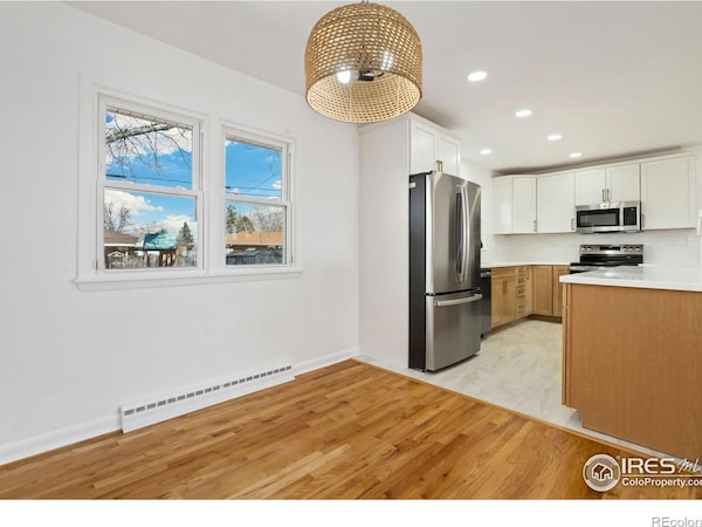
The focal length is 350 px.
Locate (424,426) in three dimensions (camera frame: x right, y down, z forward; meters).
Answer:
(0.46, 1.04, 2.19)

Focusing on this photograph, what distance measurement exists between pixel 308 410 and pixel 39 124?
236 centimetres

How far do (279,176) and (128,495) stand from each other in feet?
7.93

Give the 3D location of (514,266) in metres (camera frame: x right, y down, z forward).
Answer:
(2.33, 0.04, 4.92)

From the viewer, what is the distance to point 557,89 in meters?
2.97

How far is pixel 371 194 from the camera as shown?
3.56 m

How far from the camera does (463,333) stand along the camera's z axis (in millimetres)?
3451

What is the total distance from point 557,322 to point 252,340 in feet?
15.5

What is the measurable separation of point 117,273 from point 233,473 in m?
1.41

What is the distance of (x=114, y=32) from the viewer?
2.17 m

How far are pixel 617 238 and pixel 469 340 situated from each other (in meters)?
3.45

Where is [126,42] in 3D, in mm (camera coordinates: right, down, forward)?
(-1433, -1411, 2214)

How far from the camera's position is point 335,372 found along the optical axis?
3.18m

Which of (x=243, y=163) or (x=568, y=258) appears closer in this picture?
(x=243, y=163)

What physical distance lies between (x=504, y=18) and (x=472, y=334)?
269cm

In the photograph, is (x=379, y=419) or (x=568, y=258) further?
(x=568, y=258)

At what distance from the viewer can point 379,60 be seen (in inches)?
52.3

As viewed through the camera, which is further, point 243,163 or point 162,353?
point 243,163

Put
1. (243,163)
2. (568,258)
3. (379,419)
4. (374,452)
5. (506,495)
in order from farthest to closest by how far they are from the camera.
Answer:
(568,258), (243,163), (379,419), (374,452), (506,495)

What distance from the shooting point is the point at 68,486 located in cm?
164

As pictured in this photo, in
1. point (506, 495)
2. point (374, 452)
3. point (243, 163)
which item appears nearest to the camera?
point (506, 495)

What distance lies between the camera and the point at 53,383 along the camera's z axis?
1.97 m

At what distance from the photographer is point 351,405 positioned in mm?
2508
